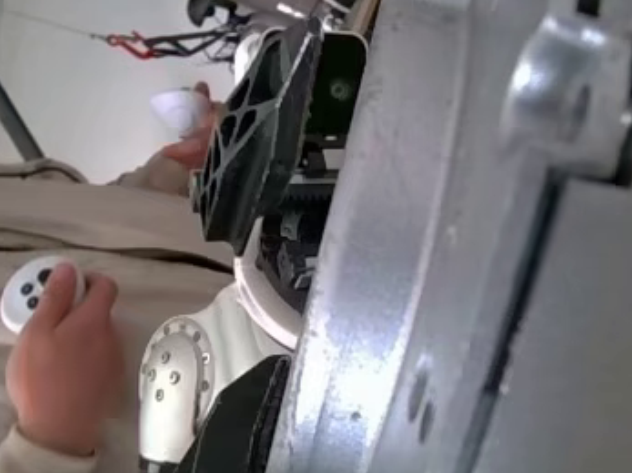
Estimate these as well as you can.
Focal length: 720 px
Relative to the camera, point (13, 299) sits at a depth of 50.8 cm.
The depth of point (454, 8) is 5.7 cm.
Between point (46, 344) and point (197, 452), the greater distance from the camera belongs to point (46, 344).
